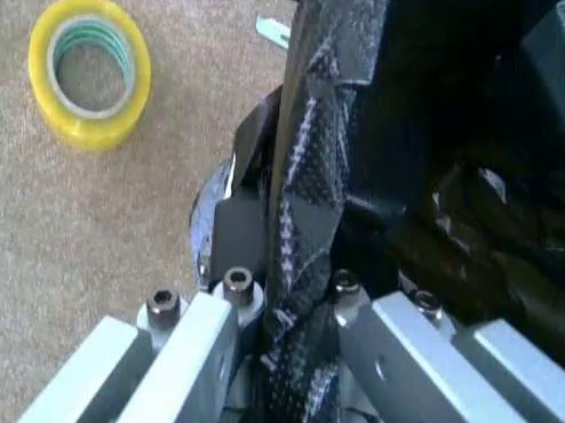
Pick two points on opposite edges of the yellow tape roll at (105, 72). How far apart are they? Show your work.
True size: about 12.1 cm
Opposite edges: (29, 72), (150, 72)
Size in the image = 150 - 29 = 121 px
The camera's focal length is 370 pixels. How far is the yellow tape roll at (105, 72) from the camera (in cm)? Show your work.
Distance = focal length * true size / size in the image = 370 * 12.1 / 121 = 37.0 cm
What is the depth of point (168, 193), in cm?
45.0
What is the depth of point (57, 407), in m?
0.066
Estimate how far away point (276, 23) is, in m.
0.540
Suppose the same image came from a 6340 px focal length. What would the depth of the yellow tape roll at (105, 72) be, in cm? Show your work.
Distance = focal length * true size / size in the image = 6340 * 12.1 / 121 = 634.0 cm
